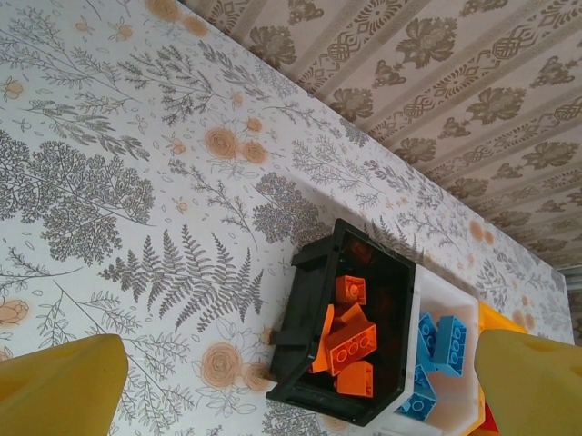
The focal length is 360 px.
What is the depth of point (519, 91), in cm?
45.2
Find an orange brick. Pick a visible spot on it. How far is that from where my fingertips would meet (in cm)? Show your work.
Where the fingertips would meet: pixel (300, 348), depth ≈ 9.4 cm
Orange brick: pixel (355, 379), depth ≈ 35.0 cm
Ahead = object depth − fingertip depth = 35.0 − 9.4 = 25.6 cm
Right of the fingertips ≈ 5.9 cm
Down from the fingertips ≈ 12.6 cm
Distance = √(ahead² + right² + down²) = √(25.6² + 5.9² + 12.6²) = 29.1 cm
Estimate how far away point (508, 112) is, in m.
0.483
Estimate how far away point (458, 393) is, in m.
0.410
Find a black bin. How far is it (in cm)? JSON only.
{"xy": [360, 254], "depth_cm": 40.5}
